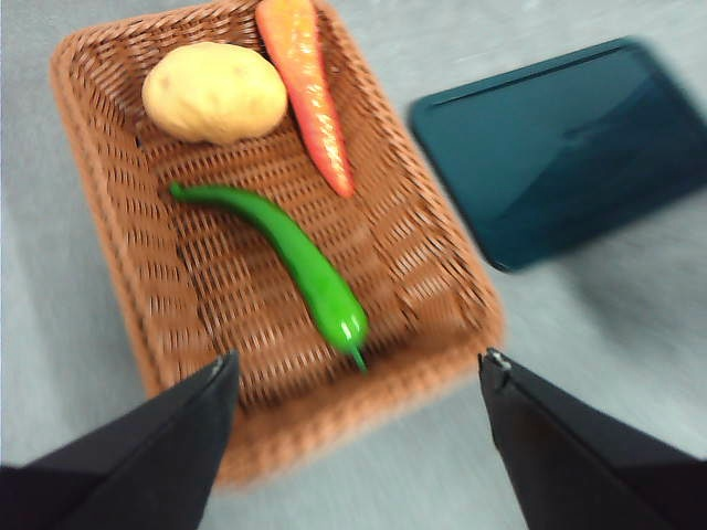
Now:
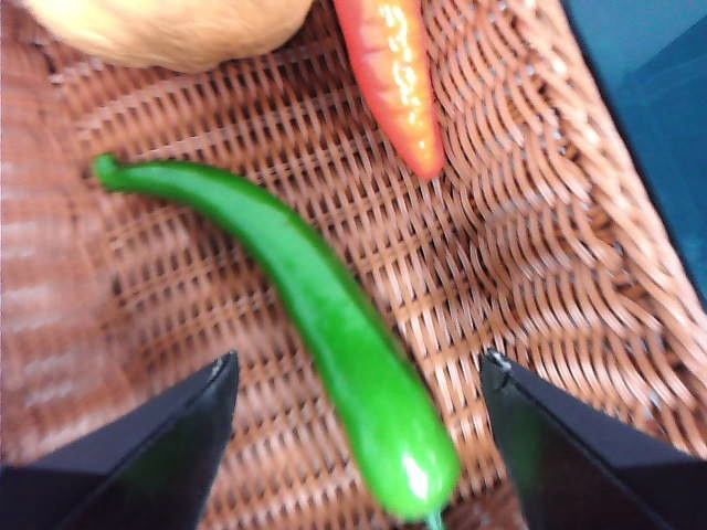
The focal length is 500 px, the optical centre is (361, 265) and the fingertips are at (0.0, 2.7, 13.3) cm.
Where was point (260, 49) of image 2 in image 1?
[258, 134]
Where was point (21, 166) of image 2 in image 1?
[136, 184]
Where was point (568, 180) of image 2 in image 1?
[407, 187]
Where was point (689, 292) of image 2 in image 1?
[460, 227]
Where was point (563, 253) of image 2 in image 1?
[410, 222]
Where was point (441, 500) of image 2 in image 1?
[360, 343]
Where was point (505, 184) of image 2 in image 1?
[382, 196]
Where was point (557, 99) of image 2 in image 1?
[397, 151]
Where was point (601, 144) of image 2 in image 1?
[418, 169]
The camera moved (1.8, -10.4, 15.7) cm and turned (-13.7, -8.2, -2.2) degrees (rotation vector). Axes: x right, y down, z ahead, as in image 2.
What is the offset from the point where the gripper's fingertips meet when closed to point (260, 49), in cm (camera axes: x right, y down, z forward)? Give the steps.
Same point in image 1: (258, 134)
Lens distortion: small
With the camera's turn undone = (258, 134) rotated by (13.7, 8.2, 2.2) degrees = (333, -4)
Disparity in x = 333 - 260 = 73 px
Pixels from centre = 333 - 361 = -28 px
Depth = (focal length * move right - pixels from centre * move ahead) / disparity = (500 * 1.8 - (-28) * 15.7) / 73 = (900 - (-439.6)) / 73 = 1339.6 / 73 = 18.4 cm
Right of the camera = (x - centre x) * depth / focal length = (260 - 361) * 18.4 / 500 = -3.7 cm
Down from the camera = (y - centre y) * depth / focal length = (49 - 265) * 18.4 / 500 = -7.9 cm
From the fingertips = (right, down, depth) - fingertips = (-3.7, -7.9, 18.4) - (0.0, 2.7, 13.3) = (-3.7, -10.6, 5.1) cm
Is that point where the fingertips would close? no
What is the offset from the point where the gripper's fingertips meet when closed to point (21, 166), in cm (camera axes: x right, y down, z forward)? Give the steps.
Same point in image 1: (136, 184)
Lens distortion: small
With the camera's turn undone = (136, 184) rotated by (13.7, 8.2, 2.2) degrees = (211, 54)
Disparity in x = 211 - 21 = 190 px
Pixels from centre = 211 - 361 = -150 px
Depth = (focal length * move right - pixels from centre * move ahead) / disparity = (500 * 1.8 - (-150) * 15.7) / 190 = (900 - (-2355)) / 190 = 3255 / 190 = 17.1 cm
Right of the camera = (x - centre x) * depth / focal length = (21 - 361) * 17.1 / 500 = -11.6 cm
Down from the camera = (y - centre y) * depth / focal length = (166 - 265) * 17.1 / 500 = -3.4 cm
From the fingertips = (right, down, depth) - fingertips = (-11.6, -3.4, 17.1) - (0.0, 2.7, 13.3) = (-11.6, -6.1, 3.8) cm
Is that point where the fingertips would close? no
